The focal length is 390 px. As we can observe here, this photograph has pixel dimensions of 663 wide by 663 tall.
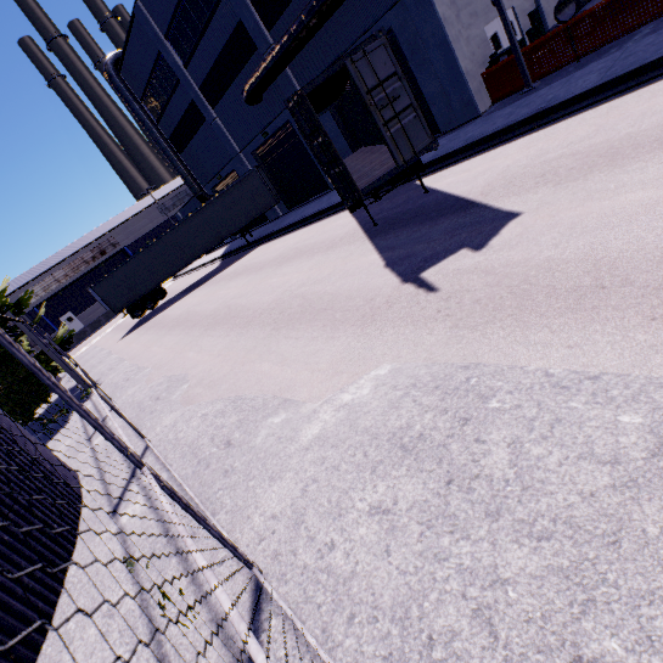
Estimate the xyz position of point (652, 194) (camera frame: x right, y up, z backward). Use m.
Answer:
(4.03, 1.74, -5.05)

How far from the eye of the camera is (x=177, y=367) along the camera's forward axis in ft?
36.8

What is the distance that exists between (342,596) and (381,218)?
1041 centimetres

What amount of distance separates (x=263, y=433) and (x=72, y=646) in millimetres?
2945

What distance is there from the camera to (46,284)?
44.7 metres

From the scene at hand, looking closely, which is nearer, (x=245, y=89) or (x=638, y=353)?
(x=638, y=353)

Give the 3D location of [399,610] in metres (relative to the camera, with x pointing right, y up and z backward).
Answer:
(0.44, -1.85, -2.67)

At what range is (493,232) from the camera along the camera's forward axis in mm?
6699

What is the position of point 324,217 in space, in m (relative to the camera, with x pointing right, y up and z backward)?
(-0.38, 5.27, -17.72)

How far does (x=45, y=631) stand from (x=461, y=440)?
5.25 m

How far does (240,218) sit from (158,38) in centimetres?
1225

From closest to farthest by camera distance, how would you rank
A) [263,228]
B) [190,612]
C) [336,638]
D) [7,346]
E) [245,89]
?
[7,346]
[336,638]
[190,612]
[245,89]
[263,228]

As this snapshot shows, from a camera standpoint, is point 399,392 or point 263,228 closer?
point 399,392

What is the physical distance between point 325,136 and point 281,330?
407 centimetres

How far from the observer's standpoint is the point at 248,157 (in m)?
26.0

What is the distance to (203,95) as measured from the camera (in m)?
24.5

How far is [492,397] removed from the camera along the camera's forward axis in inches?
147

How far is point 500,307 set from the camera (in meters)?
4.93

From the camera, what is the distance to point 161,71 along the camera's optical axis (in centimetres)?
2568

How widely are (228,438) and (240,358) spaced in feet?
10.3

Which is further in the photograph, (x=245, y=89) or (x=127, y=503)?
(x=245, y=89)

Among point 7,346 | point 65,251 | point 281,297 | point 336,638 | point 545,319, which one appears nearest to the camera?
point 7,346

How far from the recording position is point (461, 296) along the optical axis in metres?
5.64
